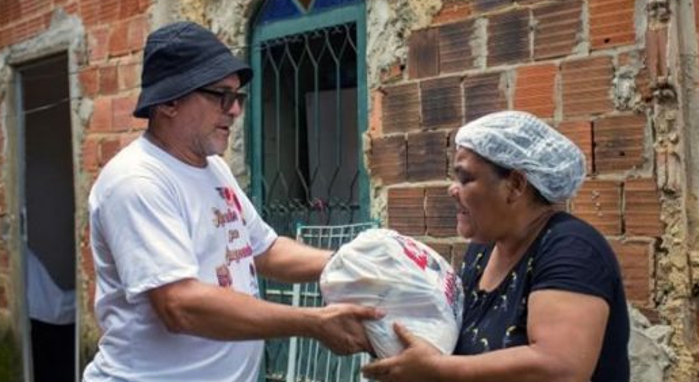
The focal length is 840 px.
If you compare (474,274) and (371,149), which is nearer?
(474,274)

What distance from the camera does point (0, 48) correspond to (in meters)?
6.24

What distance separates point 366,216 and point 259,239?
1.29m

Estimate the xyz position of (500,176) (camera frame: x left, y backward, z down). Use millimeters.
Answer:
(-344, -1907, -32)

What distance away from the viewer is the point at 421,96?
356cm

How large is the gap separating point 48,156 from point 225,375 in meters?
5.17

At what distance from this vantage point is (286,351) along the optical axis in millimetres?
4306

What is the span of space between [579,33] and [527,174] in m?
1.33

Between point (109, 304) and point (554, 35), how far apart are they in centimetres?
187

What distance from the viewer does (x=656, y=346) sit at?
9.05ft

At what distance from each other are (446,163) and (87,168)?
2.85 metres

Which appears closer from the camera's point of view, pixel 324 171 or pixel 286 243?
pixel 286 243

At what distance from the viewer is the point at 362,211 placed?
3889 millimetres

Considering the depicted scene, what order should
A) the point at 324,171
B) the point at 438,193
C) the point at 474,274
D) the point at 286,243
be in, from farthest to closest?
the point at 324,171, the point at 438,193, the point at 286,243, the point at 474,274

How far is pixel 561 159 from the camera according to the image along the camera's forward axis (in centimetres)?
188

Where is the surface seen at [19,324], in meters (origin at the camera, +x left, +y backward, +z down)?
(2.40, -6.17, 0.97)

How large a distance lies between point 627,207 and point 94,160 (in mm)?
3584

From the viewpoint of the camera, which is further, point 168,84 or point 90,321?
point 90,321

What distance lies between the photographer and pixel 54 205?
6.84 m

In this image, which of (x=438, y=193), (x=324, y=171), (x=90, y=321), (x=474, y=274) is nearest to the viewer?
(x=474, y=274)

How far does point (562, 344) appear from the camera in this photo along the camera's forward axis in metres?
1.65

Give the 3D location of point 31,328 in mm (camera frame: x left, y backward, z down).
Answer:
(2422, -6453, 1049)

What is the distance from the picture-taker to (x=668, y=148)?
2.73 metres
